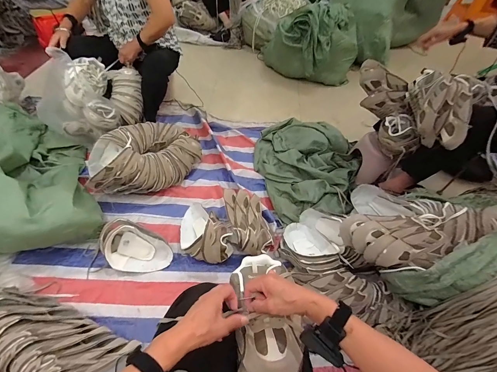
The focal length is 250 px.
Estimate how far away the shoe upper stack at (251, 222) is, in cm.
99.3
